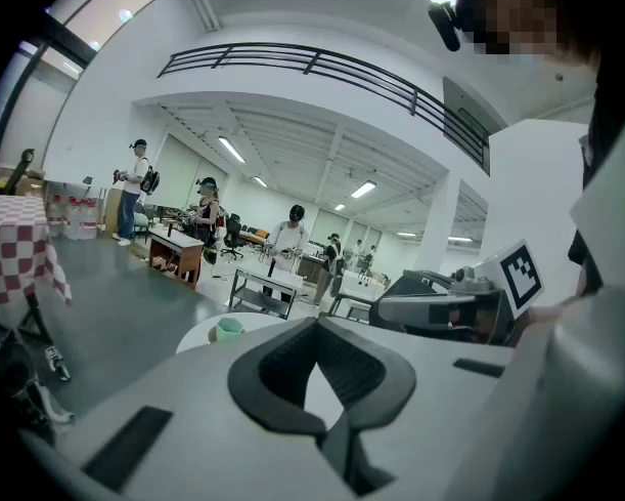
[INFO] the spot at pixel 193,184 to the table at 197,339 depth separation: 3.57 m
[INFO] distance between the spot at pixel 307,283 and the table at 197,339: 3.76 m
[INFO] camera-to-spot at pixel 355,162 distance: 2.62 m
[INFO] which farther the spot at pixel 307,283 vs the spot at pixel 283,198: the spot at pixel 283,198
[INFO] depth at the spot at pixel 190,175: 3.64 m
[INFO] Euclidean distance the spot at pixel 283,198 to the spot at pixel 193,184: 2.99 m
